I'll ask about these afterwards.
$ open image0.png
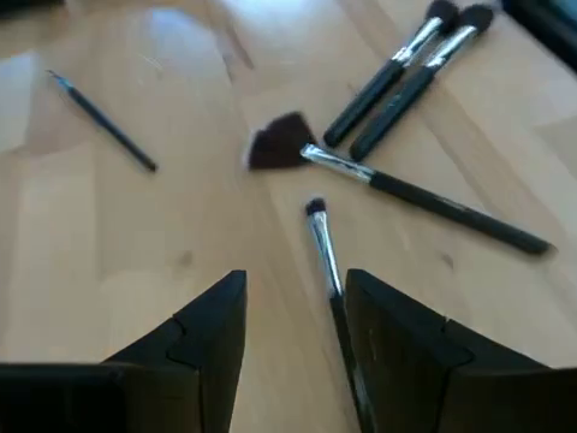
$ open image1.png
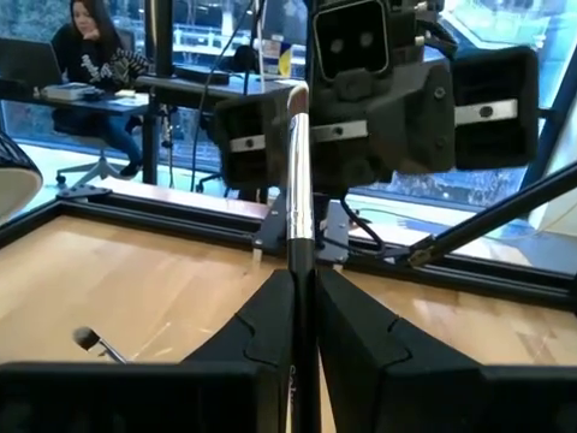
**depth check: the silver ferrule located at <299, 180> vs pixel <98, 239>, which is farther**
Of the silver ferrule located at <299, 180> and pixel <98, 239>, the one sitting further away is pixel <98, 239>.

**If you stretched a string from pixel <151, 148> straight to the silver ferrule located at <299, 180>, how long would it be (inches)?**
From pixel <151, 148> to the silver ferrule located at <299, 180> it is 85.9 in.

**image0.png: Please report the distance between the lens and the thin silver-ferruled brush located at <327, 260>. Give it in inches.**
Looking through the camera, the thin silver-ferruled brush located at <327, 260> is about 7.3 in away.

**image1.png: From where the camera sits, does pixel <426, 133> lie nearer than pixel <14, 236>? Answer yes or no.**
yes

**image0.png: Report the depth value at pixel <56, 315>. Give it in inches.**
The z-distance from the camera to pixel <56, 315> is 7.2 in.

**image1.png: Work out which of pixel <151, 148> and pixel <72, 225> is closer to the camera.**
Weighing pixel <151, 148> against pixel <72, 225> for camera distance, the nearer is pixel <72, 225>.

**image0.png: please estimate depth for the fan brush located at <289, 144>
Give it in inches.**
Judging by eye, the fan brush located at <289, 144> is 8.9 in from the camera.

